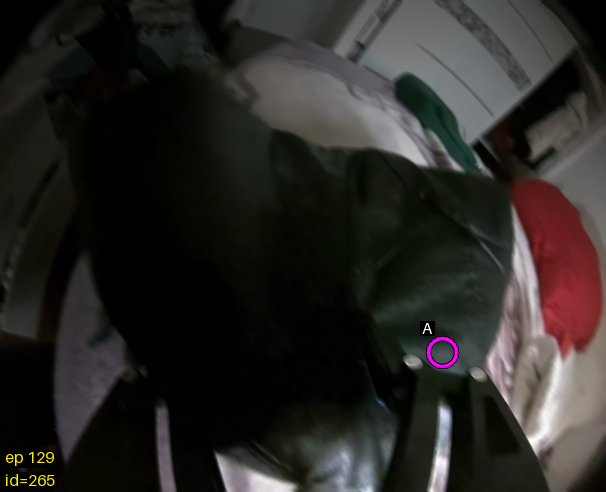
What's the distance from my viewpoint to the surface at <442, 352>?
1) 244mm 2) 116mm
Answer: 2
